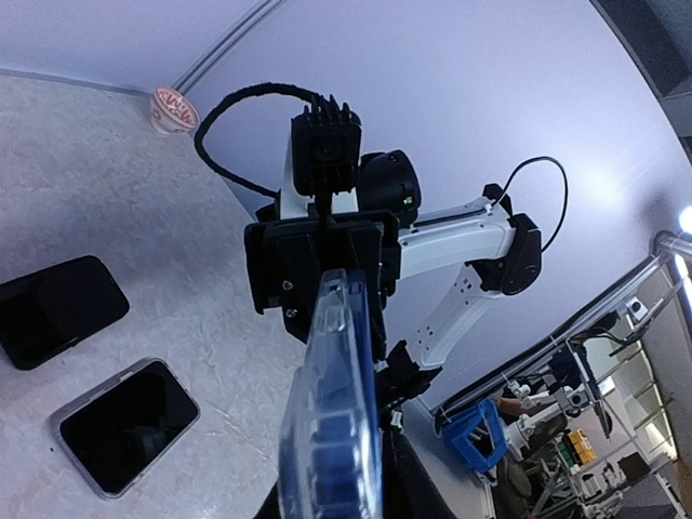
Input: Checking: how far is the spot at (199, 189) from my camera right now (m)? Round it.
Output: 0.65 m
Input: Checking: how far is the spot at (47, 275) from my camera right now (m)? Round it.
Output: 0.28 m
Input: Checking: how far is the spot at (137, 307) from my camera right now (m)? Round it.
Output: 0.37 m
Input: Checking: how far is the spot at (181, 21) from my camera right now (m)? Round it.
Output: 0.59 m
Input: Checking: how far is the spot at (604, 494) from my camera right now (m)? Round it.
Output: 2.50 m
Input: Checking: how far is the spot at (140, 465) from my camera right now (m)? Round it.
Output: 0.25 m
